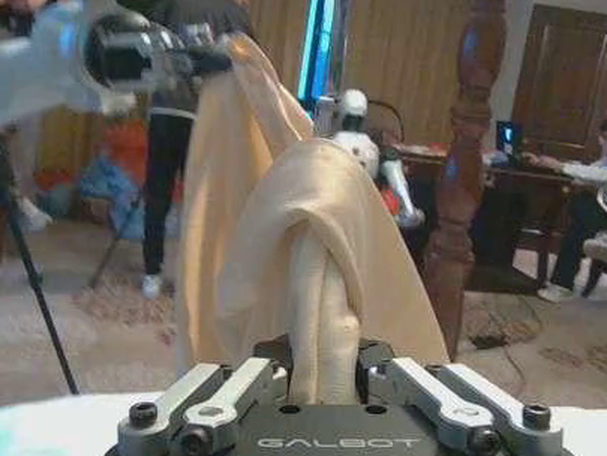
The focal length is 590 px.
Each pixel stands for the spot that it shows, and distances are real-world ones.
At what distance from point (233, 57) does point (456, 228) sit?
75.7 centimetres

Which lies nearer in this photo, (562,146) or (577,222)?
(577,222)

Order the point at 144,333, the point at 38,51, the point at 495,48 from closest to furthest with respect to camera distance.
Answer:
the point at 38,51 < the point at 495,48 < the point at 144,333

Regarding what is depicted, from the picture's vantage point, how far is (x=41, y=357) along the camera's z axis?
2089 mm

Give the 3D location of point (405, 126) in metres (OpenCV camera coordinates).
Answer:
(0.920, -0.917, 5.317)

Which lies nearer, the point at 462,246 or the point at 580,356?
the point at 462,246

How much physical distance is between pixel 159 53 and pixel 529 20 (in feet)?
16.30

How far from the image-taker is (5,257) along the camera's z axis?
299.9 cm

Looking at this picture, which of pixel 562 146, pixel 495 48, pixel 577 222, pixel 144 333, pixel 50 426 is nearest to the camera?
pixel 50 426

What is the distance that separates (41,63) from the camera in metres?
0.55

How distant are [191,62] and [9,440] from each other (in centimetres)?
55.7

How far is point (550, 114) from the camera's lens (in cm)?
489.6

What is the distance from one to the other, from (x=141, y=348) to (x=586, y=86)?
13.969 ft

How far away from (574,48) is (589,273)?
198.7 cm

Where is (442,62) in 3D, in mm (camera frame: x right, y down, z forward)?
(1251, -1491, 5266)

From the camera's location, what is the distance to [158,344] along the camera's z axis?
2.36 meters

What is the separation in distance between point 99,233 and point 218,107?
140.72 inches

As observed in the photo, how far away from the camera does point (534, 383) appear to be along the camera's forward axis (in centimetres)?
256.3

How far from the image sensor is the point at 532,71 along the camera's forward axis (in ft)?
15.76

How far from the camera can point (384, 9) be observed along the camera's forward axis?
16.667 ft

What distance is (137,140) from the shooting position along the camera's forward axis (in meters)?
4.07

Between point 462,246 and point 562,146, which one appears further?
point 562,146

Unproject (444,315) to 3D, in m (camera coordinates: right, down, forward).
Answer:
(0.254, 0.159, 1.067)
